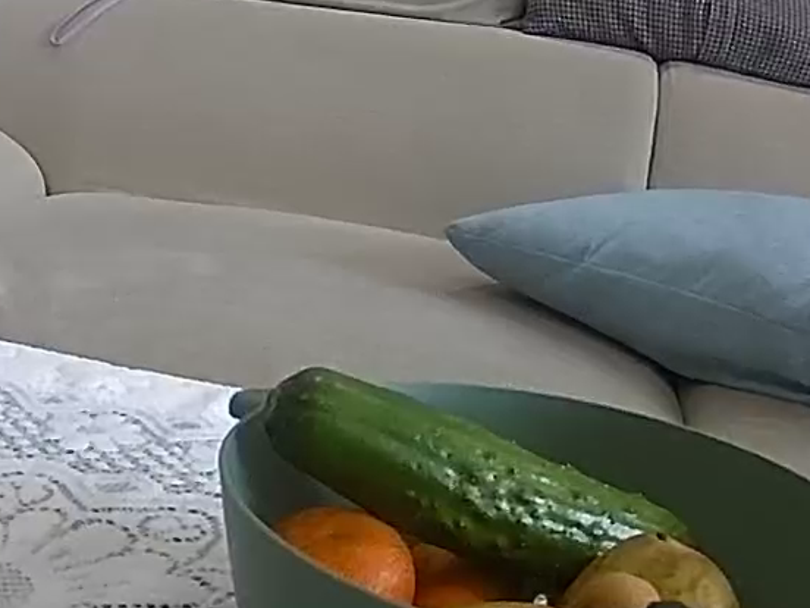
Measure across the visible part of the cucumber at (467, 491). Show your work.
True span ≈ 3.8 cm
Opposite edges: (445, 547), (493, 431)
Span in pixels = sqrt((493 - 445)^2 + (547 - 431)^2) = 126 px
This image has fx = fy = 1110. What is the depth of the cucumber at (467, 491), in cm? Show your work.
Distance from the camera = focal length * true span / span in pixels = 1110 * 3.8 / 126 = 33.5 cm
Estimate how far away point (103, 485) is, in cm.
47.5
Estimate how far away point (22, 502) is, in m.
0.448
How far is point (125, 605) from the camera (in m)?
0.375
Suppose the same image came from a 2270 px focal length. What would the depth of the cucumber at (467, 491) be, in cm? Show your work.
Distance from the camera = focal length * true span / span in pixels = 2270 * 3.8 / 126 = 68.5 cm
